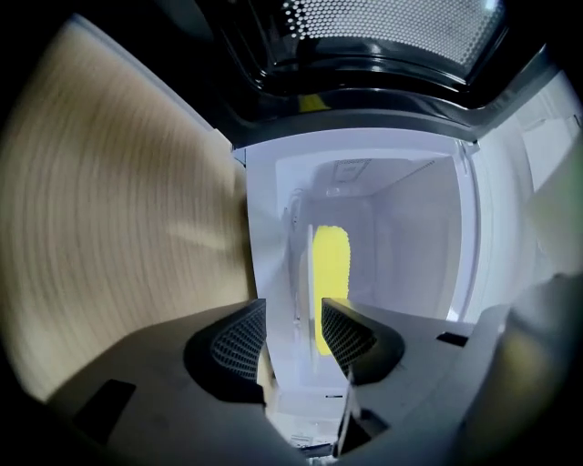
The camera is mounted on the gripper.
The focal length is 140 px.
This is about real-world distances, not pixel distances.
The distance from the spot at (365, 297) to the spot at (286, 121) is 42.9 cm.
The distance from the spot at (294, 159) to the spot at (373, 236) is 31.2 cm.
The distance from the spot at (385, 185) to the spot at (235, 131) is 27.6 cm.
